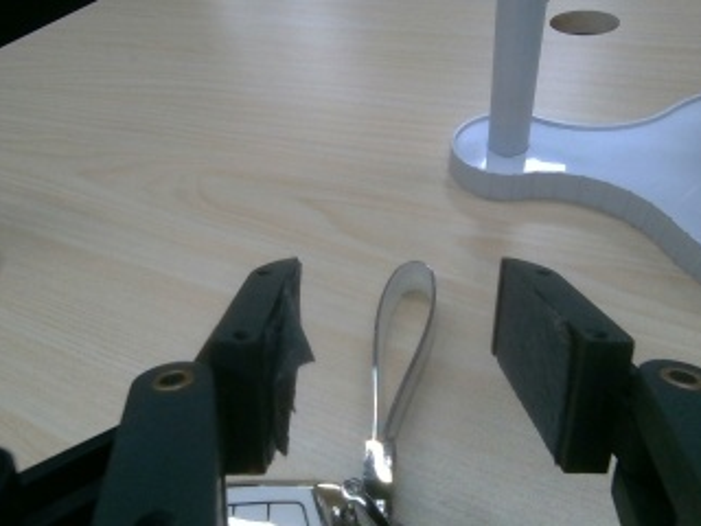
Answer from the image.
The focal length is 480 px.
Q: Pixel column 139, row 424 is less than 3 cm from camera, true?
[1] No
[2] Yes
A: 1
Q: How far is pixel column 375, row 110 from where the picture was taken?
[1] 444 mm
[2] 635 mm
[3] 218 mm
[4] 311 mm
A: 4
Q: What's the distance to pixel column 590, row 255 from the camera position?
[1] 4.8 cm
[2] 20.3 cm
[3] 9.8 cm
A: 2
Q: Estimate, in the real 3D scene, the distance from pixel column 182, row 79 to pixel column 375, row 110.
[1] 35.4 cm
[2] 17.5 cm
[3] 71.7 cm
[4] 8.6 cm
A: 2
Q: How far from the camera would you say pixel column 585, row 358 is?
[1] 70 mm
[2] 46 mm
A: 1
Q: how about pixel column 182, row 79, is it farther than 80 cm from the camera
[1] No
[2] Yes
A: 1
